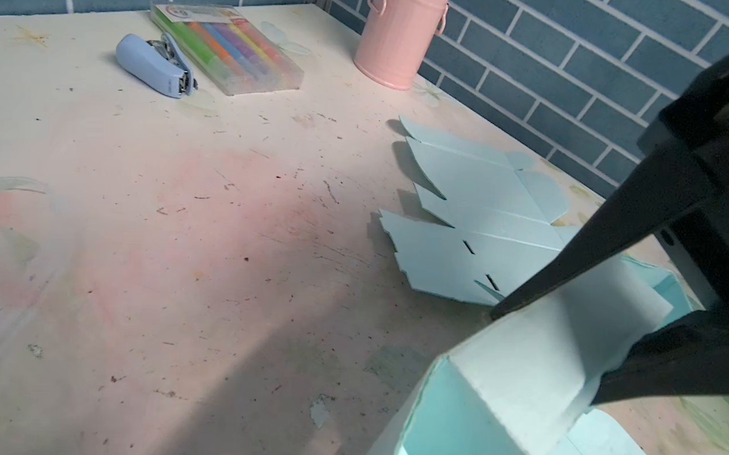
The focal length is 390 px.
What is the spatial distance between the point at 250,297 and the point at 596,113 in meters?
0.608

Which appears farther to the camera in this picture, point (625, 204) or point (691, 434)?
point (691, 434)

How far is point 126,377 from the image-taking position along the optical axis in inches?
6.95

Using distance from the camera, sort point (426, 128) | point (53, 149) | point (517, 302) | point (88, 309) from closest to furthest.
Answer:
point (517, 302)
point (88, 309)
point (53, 149)
point (426, 128)

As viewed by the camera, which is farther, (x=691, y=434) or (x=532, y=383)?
(x=691, y=434)

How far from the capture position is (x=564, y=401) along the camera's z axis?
0.126 metres

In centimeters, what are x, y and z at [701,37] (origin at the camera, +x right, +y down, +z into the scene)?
(42.4, -22.0, 54.3)

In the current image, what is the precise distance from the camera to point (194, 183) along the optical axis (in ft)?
0.946

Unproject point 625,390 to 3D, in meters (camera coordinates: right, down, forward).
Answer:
(0.089, 0.053, 0.131)

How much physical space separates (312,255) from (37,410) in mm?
173

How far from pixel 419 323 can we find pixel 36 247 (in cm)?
23.8

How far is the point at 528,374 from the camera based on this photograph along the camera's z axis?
128mm

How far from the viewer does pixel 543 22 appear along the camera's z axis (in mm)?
620

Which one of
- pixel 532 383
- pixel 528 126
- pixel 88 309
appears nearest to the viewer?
pixel 532 383

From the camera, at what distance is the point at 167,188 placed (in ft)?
0.898

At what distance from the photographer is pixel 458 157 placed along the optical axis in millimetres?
496

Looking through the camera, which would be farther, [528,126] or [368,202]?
[528,126]

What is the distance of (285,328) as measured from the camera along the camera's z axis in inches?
9.03

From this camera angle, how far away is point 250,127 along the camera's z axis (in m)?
0.368

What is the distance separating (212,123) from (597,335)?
0.324 meters

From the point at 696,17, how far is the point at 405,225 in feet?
1.616

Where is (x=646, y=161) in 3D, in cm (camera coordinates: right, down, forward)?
(8.9, -1.9, 13.0)

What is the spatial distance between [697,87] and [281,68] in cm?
38.1
